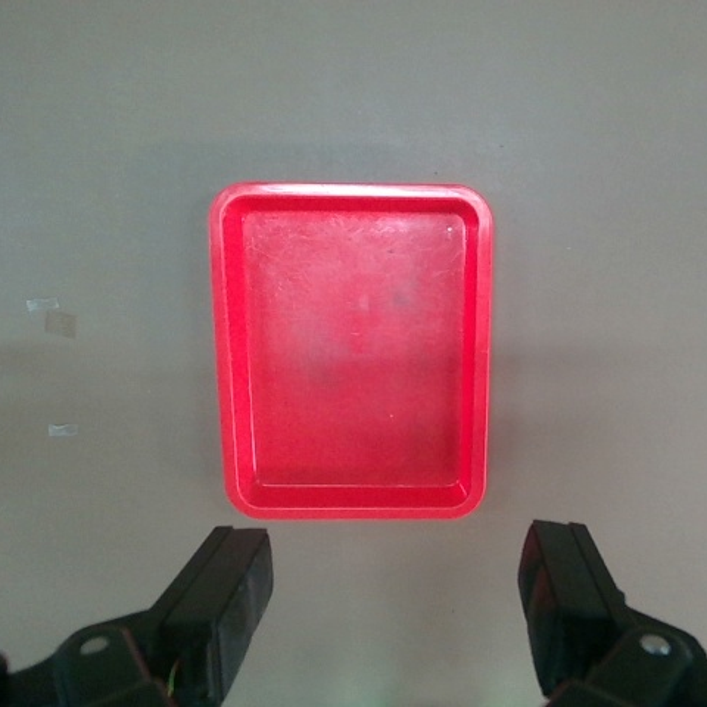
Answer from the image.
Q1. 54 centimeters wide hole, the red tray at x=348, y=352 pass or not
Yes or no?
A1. yes

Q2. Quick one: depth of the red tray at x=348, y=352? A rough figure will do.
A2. around 58 centimeters

